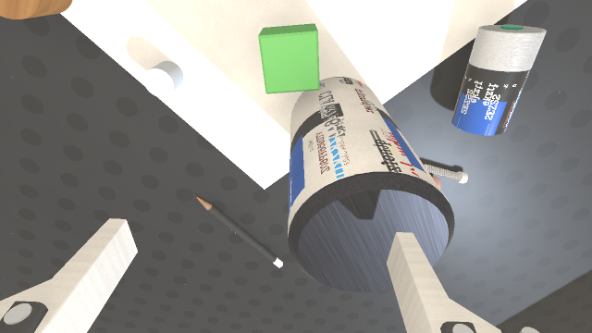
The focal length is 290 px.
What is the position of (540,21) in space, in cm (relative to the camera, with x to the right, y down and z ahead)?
(15.4, -9.1, 18.2)

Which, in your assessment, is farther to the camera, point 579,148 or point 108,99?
point 579,148

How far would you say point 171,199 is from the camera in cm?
25.9

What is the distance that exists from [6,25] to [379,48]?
236 millimetres

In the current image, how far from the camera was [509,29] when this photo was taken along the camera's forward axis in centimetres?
16.4

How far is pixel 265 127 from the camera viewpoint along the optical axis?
21.9 cm

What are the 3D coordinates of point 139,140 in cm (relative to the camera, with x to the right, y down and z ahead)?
(-12.2, -2.1, 22.7)

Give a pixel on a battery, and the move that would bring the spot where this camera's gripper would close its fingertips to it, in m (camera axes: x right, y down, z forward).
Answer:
[496, 77], offset (0.128, -0.077, 0.072)

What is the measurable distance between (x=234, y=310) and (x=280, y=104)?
273 millimetres

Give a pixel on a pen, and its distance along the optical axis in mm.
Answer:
(240, 233), 274 mm

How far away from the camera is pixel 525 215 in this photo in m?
0.272

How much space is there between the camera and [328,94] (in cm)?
16.9

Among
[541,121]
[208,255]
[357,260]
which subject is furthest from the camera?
[208,255]

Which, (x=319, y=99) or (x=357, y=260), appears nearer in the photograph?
(x=357, y=260)

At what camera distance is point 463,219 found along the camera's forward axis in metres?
0.274

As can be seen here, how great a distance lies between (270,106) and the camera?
0.210 m

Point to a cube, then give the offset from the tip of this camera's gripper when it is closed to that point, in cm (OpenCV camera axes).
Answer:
(289, 58), offset (0.8, -8.5, 6.4)

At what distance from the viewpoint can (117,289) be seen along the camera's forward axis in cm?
33.2

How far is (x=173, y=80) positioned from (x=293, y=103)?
8.0cm

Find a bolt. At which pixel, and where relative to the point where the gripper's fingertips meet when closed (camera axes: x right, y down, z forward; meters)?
(448,173), offset (0.136, -0.020, 0.140)

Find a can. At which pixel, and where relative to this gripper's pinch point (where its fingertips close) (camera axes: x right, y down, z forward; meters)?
(357,190), offset (0.032, -0.017, 0.002)

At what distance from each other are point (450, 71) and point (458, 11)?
0.037 meters

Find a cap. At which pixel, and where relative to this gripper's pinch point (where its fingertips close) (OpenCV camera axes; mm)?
[164,79], offset (-70, -79, 82)
